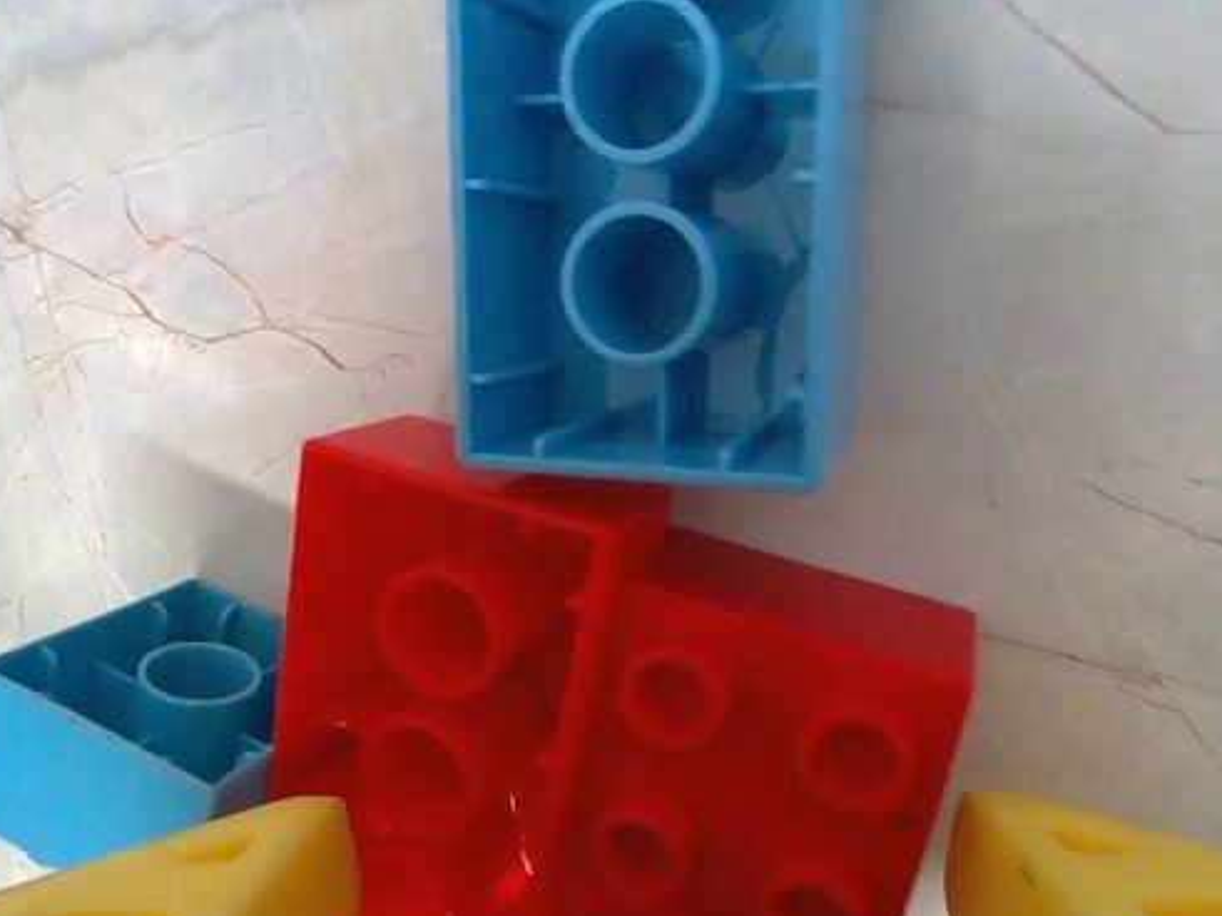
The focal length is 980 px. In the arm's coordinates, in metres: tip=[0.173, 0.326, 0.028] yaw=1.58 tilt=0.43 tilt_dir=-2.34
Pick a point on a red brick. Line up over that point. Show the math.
Red brick: pixel (698, 747)
Going straight down, the gripper lands at: (648, 845)
Gap right in the image ~ 0.006 m
Gap up in the image ~ 0.012 m
Image right, in the arm's axes = (cos(yaw), sin(yaw)) = (cos(1.58), sin(1.58)) = (-0.009, 1.000)
Image up, in the arm's axes = (-sin(yaw), cos(yaw)) = (-1.000, -0.009)
Move = gap right * image right + gap up * image up = 0.006 * (-0.009, 1.000) + 0.012 * (-1.000, -0.009) = (-0.012, 0.006) m
Goal = tip + move = (0.173, 0.326) + (-0.012, 0.006) = (0.161, 0.332) m
Distance to move = sqrt((-0.012)**2 + 0.006**2) = 0.013 m
Lined up to begin with (within 0.02 m)? 0.013 < 0.02, so yes
